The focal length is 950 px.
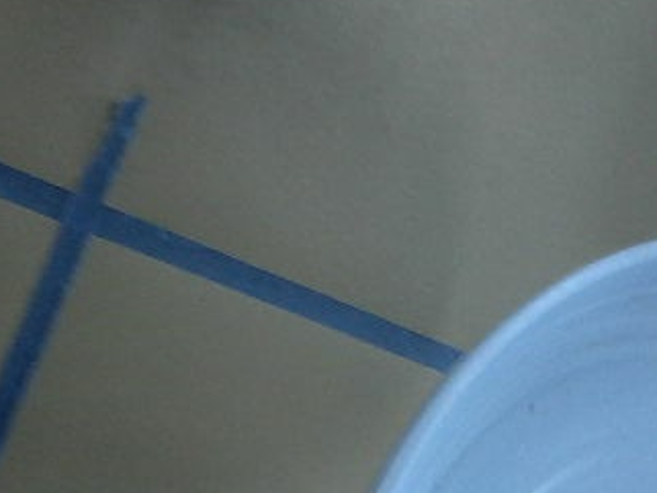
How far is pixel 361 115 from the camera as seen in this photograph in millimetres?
329

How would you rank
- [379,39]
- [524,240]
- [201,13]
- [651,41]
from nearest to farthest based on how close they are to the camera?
1. [201,13]
2. [379,39]
3. [524,240]
4. [651,41]

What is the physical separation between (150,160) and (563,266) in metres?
0.164

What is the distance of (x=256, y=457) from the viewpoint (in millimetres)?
307

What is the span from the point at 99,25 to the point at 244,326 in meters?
0.104

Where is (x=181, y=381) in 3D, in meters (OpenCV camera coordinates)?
(-0.046, 0.043, 0.296)

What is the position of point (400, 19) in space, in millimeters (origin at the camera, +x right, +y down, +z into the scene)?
(24, -78, 338)

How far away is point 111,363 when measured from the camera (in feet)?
0.936

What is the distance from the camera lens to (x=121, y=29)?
0.291 m

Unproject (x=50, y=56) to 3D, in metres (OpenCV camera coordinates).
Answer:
(-0.083, -0.057, 0.280)

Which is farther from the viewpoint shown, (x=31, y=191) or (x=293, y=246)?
(x=293, y=246)

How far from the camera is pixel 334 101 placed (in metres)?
0.325

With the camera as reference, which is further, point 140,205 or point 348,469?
point 348,469

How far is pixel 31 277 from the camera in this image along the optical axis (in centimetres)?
27.5

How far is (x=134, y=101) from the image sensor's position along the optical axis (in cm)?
29.2

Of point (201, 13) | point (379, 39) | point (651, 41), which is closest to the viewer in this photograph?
point (201, 13)

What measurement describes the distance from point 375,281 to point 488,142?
0.224 feet

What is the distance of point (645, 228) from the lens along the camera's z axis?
387 mm

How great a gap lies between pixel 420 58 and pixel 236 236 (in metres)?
0.094

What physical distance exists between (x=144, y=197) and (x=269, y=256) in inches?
1.82

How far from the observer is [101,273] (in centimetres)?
28.5

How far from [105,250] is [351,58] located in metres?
0.108

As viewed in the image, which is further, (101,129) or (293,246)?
(293,246)
